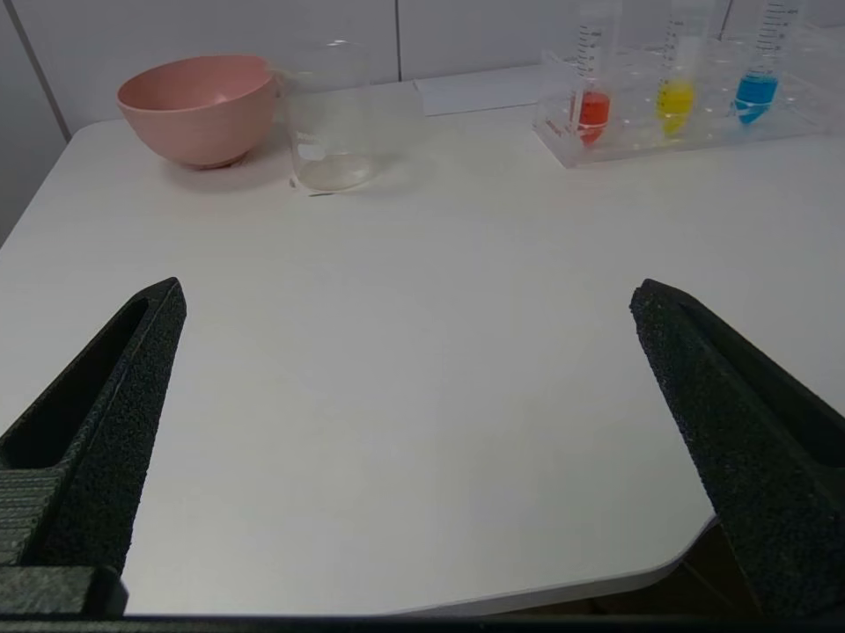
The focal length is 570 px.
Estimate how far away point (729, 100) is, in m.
0.491
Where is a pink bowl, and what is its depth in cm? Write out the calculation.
Position in the image: (202, 126)
Opposite edges: (130, 124), (274, 100)
Apparent size = √((274 - 130)² + (124 - 100)²) = 146 px
True size ≈ 12.7 cm
Distance from the camera = focal length × true size / apparent size = 570 × 12.7 / 146 = 49.6 cm
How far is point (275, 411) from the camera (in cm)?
32.3
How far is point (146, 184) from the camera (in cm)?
52.8
